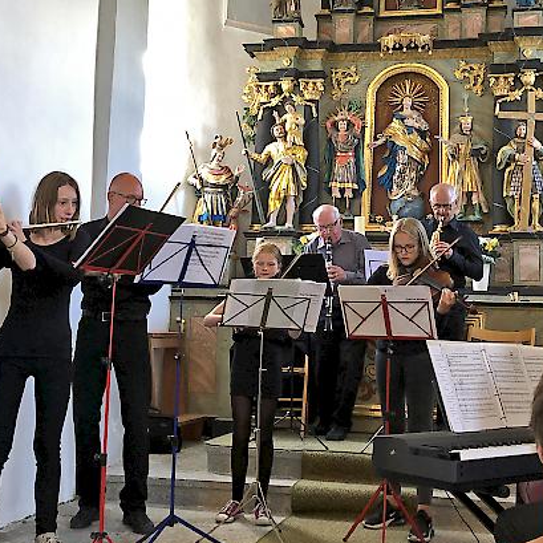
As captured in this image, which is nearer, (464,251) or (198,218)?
(464,251)

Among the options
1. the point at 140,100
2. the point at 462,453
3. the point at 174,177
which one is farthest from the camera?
the point at 174,177

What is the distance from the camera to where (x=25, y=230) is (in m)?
4.57

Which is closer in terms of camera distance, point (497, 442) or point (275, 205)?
point (497, 442)

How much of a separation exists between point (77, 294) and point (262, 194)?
4.78 metres

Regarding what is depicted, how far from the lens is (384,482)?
5.00 meters

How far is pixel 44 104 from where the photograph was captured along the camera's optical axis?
604 cm

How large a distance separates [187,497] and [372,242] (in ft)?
17.0

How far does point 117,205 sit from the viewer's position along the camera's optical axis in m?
5.12

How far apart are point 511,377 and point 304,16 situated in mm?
9025

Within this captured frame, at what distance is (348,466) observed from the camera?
6146 mm

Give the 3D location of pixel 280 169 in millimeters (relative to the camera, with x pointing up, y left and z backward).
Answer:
(1160, -105, -10678)

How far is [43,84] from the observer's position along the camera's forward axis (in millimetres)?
6022

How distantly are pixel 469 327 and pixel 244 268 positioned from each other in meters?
2.58

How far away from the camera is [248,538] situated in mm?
5045

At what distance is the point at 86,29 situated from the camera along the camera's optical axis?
6725 millimetres

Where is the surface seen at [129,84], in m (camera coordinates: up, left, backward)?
(1.47, 1.12, -7.38)

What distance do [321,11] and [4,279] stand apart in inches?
275

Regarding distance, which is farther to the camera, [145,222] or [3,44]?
[3,44]

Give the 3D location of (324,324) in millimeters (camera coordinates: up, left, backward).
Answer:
(-393, -395, -7055)

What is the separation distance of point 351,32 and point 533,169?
270cm

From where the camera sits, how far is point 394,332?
4.90 metres

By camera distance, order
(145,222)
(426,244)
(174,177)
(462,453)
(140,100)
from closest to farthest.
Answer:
(462,453)
(145,222)
(426,244)
(140,100)
(174,177)
